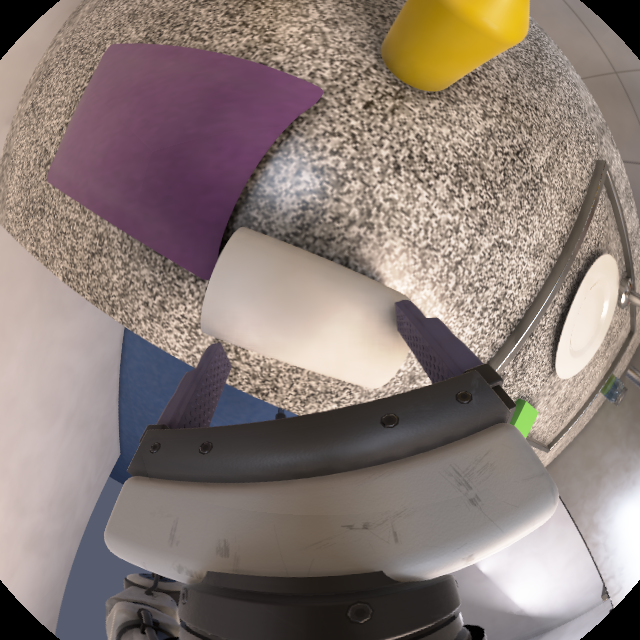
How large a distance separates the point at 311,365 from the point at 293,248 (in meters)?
0.077

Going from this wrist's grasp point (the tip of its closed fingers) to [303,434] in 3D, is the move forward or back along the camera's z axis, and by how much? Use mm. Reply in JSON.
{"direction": "back", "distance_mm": 94}

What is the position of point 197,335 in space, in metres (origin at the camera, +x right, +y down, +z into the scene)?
(-0.122, 0.015, 0.226)

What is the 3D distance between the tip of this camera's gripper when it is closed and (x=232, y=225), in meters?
0.114

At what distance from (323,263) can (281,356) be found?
0.214 ft

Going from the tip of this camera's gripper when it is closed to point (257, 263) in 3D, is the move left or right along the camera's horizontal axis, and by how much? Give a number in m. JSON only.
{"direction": "left", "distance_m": 0.028}

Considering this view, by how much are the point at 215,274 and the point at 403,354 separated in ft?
0.412

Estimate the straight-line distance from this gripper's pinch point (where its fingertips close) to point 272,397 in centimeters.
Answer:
14.2

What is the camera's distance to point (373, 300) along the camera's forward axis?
15.4 cm

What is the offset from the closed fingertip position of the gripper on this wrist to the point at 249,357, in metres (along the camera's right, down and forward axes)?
(-0.063, 0.027, 0.087)

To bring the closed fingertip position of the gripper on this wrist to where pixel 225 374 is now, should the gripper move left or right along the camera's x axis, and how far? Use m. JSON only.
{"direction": "left", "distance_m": 0.052}

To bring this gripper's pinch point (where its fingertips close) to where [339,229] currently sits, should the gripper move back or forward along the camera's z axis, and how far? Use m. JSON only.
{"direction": "forward", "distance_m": 0.041}

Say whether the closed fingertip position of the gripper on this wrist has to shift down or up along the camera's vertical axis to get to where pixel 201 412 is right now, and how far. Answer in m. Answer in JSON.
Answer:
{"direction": "down", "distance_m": 0.036}

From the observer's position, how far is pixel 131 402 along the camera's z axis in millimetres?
1430

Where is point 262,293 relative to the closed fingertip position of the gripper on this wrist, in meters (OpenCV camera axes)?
(-0.025, -0.025, -0.018)

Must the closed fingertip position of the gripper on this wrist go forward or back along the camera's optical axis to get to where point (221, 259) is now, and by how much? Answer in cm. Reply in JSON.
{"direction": "back", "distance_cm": 2.3}

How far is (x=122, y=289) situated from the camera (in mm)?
199

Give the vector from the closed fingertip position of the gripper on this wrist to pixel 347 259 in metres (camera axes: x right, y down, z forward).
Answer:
(0.030, -0.061, 0.052)

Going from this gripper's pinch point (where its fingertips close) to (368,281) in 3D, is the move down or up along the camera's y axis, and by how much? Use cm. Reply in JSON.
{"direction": "up", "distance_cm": 3.6}

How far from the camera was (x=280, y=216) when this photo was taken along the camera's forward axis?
18.6 cm
